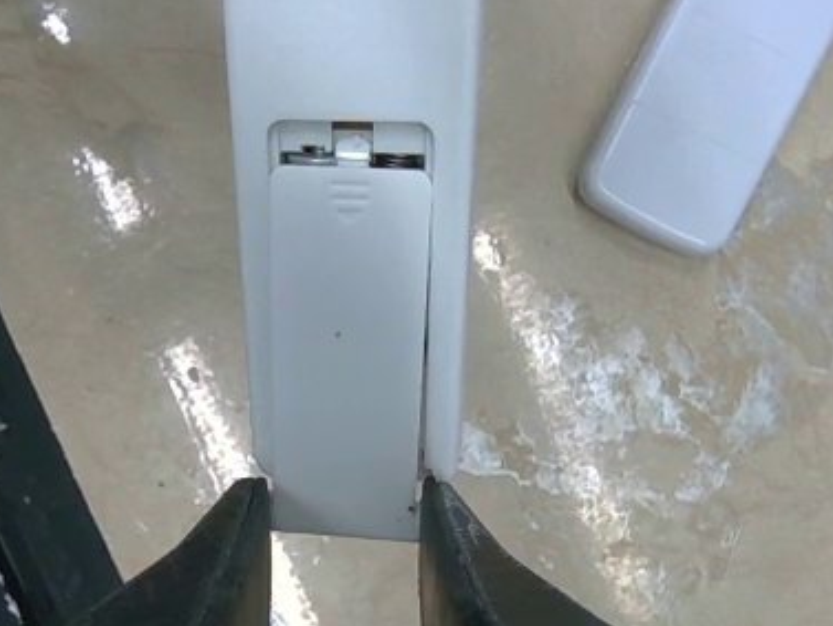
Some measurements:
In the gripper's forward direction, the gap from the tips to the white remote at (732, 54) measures 18.2 cm.
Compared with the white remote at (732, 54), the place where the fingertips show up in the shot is lower.
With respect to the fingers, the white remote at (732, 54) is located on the right.
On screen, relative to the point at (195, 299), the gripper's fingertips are lower.
